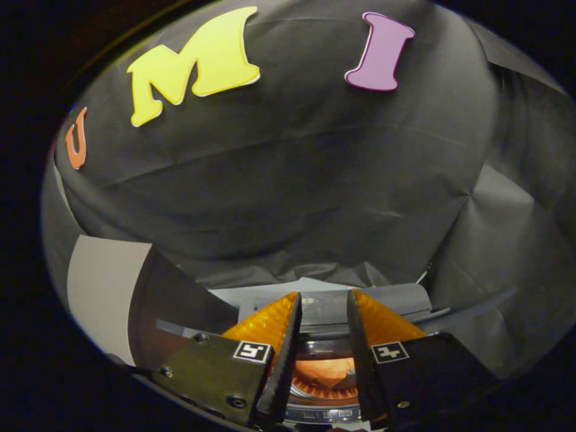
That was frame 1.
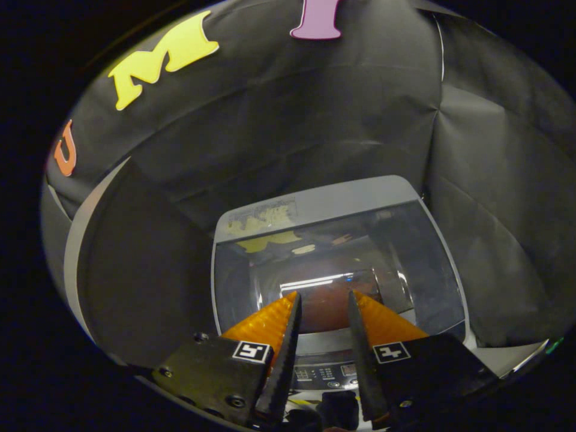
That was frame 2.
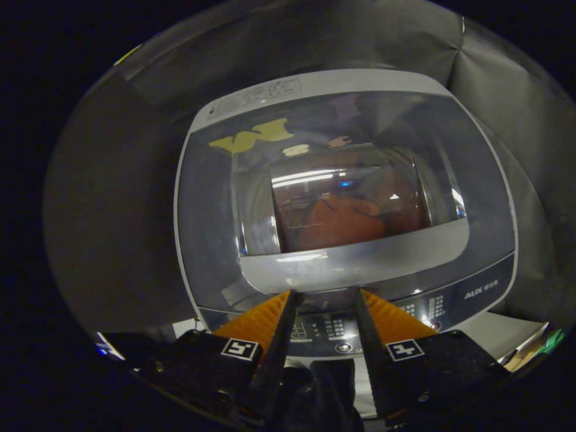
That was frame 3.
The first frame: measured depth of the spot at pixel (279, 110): 0.38 m
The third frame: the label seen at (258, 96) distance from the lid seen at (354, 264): 0.23 m
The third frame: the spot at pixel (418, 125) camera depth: 0.14 m
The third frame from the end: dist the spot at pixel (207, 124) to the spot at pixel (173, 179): 0.23 m
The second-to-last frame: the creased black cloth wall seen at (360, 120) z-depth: 0.53 m
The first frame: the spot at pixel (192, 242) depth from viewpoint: 0.73 m
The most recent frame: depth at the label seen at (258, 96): 0.19 m
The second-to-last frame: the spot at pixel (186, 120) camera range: 0.45 m
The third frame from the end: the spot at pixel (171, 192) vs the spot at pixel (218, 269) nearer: the spot at pixel (171, 192)
